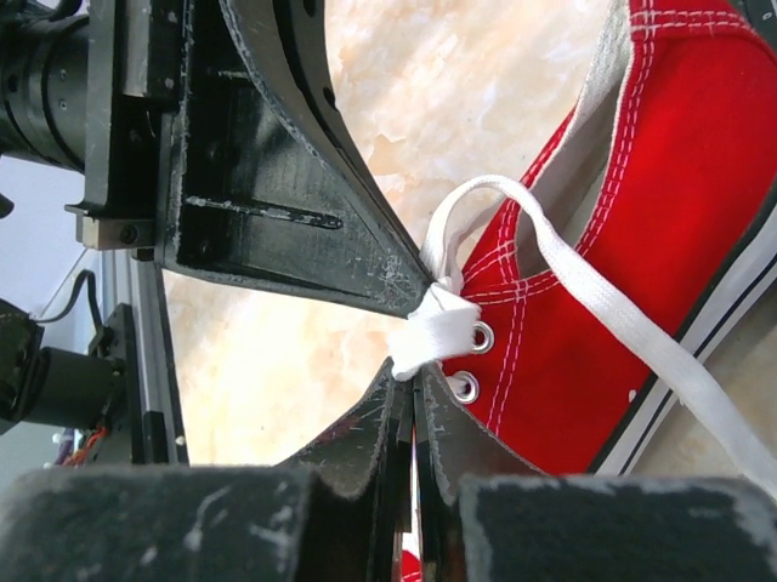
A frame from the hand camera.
Q1. From the camera's view, which of left or right makes the statement 'the red canvas shoe seen at x=631, y=254 lies to the ___ of the white shoelace seen at x=435, y=338' untrue?
A1. Left

Q2. Measuring horizontal pixel position from the image's left edge, is the red canvas shoe seen at x=631, y=254 nearer to that edge than the white shoelace seen at x=435, y=338?
A2. No

